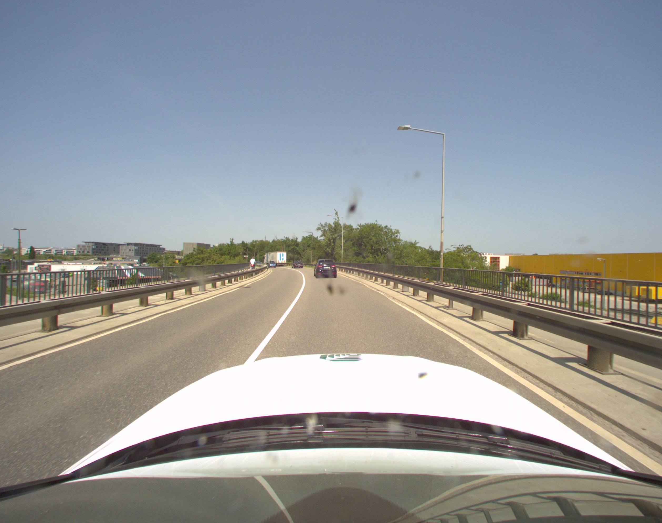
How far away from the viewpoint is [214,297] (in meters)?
11.0

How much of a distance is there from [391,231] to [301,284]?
31.4 m

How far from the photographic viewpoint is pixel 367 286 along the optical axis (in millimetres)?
14020

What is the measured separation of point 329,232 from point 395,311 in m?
42.8

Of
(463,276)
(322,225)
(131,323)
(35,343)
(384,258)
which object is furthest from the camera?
(322,225)

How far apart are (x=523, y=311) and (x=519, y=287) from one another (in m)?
5.08

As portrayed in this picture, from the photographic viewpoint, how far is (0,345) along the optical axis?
4.57 m

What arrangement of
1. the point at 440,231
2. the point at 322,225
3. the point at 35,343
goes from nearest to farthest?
1. the point at 35,343
2. the point at 440,231
3. the point at 322,225

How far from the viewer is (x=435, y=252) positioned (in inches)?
1918

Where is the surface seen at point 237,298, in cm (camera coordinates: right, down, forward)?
(-377, 148, 1050)

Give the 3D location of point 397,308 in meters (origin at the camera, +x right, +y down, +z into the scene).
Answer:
(2.04, 1.40, 7.69)

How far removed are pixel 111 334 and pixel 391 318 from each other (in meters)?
6.29

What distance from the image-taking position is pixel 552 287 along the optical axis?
6.88m

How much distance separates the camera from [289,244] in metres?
69.0

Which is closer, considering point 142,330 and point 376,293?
point 142,330

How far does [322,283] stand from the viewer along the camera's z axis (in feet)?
53.9

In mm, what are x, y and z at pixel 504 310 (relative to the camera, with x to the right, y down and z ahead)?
(3124, 860, 4494)

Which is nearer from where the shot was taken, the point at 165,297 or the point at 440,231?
the point at 165,297

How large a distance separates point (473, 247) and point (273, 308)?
2093 inches

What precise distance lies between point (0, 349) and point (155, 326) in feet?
7.27

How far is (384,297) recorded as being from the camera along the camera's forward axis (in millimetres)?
9956

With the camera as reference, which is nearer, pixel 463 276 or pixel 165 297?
pixel 165 297

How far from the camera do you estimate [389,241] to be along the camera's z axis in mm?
42443
